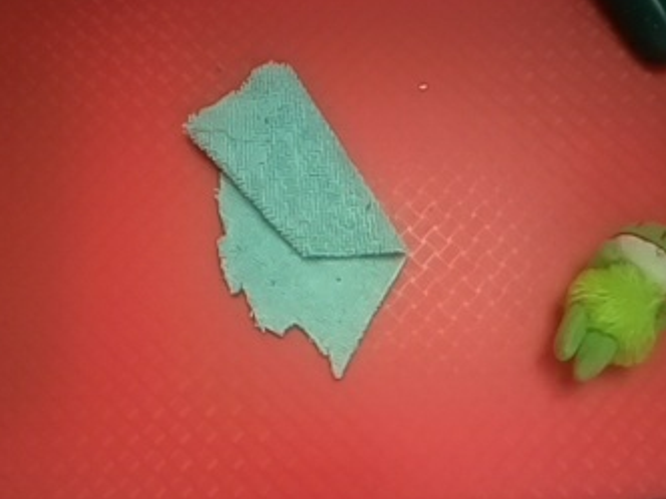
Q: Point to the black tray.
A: Can't see any black tray
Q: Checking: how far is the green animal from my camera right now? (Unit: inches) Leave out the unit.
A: 10.8
